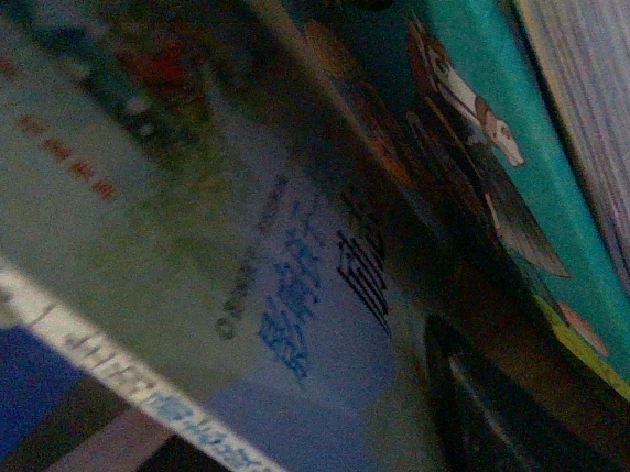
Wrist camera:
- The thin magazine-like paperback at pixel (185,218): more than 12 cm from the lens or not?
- no
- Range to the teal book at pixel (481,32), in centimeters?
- 5.9 cm
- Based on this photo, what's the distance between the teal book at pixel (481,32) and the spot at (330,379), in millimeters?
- 54 mm
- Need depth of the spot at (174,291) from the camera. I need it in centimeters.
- 5.6 cm
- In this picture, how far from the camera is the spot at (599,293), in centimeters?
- 7.8 cm
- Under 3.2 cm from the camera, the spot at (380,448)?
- no
